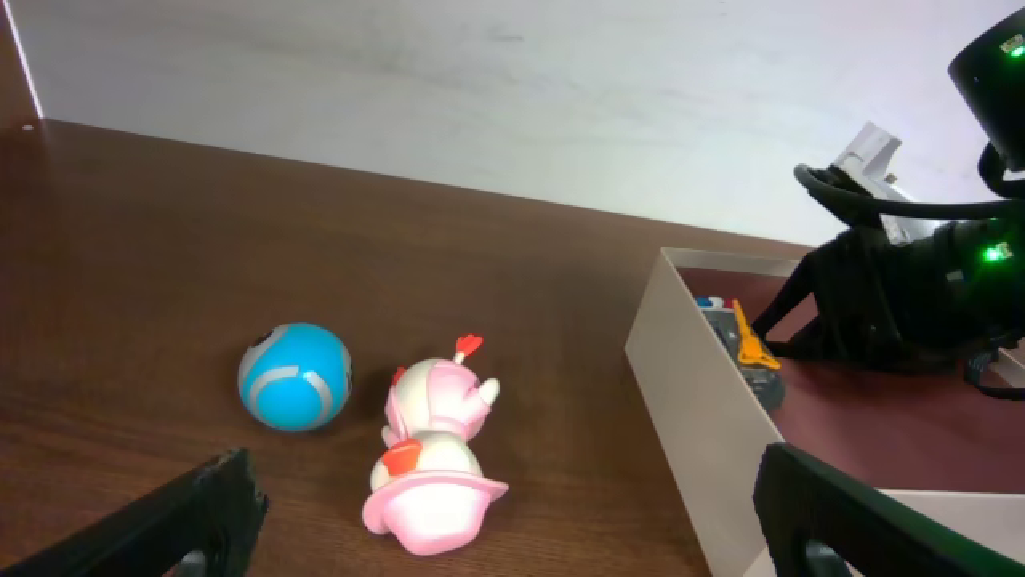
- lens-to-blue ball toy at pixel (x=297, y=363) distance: 26.5 cm.
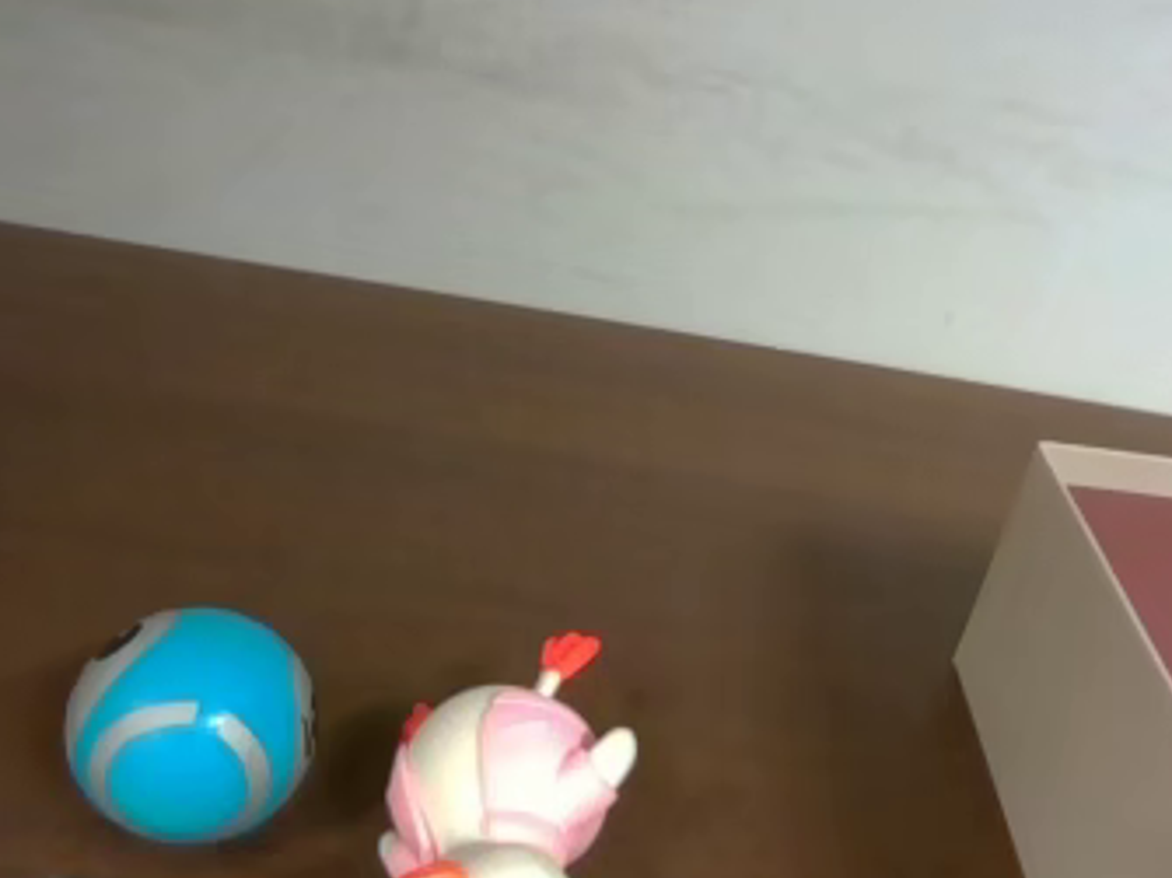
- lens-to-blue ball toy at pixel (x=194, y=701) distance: 26.5 cm.
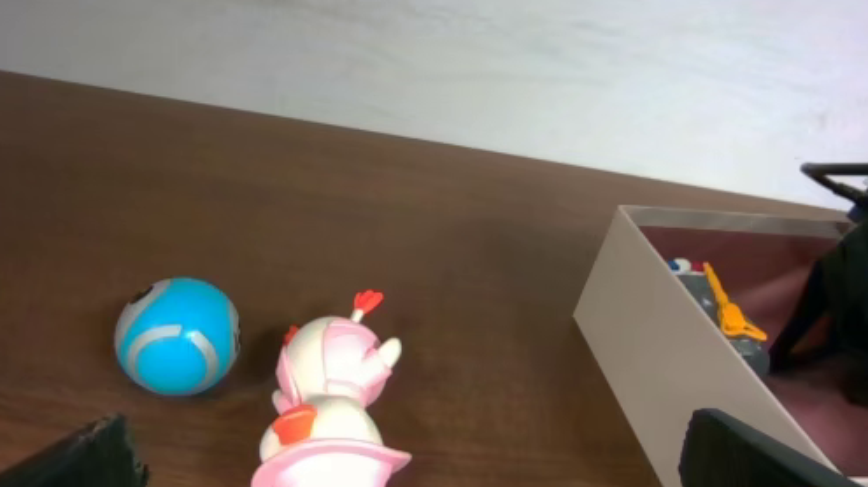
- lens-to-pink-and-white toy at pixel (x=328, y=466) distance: 22.7 cm.
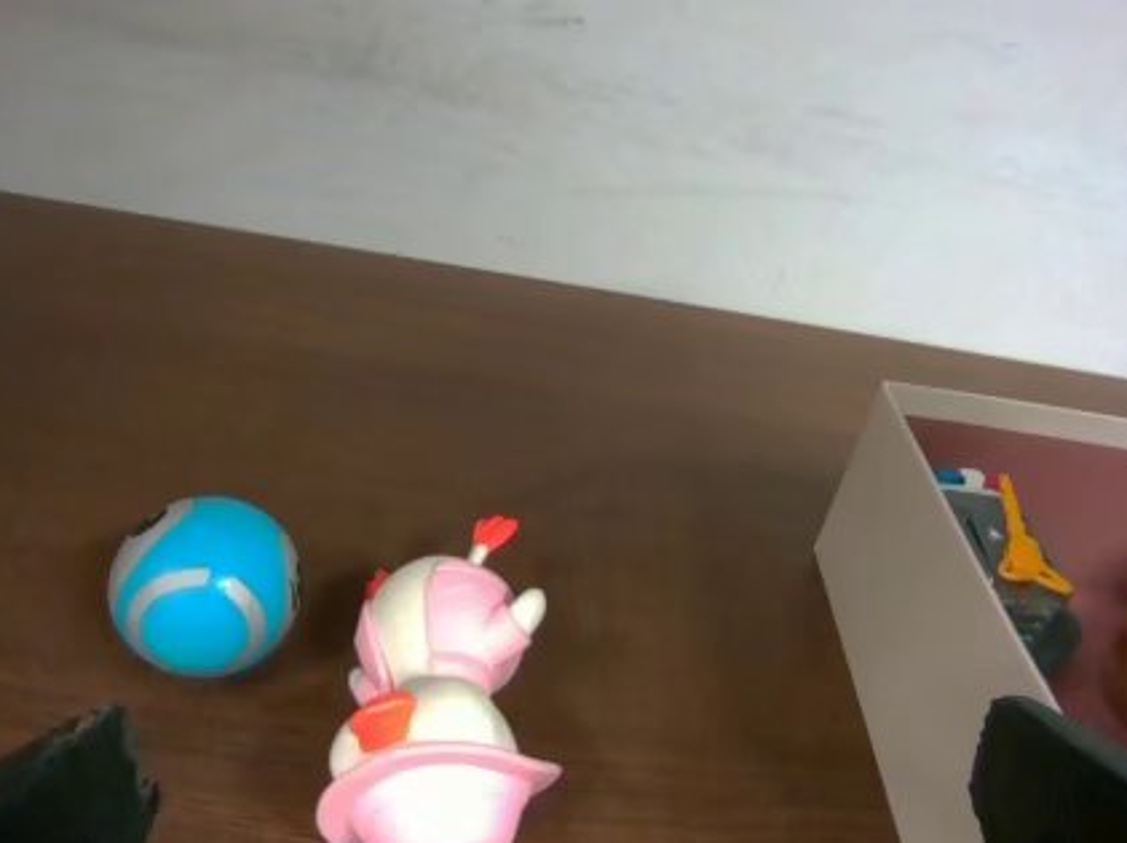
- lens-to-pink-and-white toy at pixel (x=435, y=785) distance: 22.8 cm.
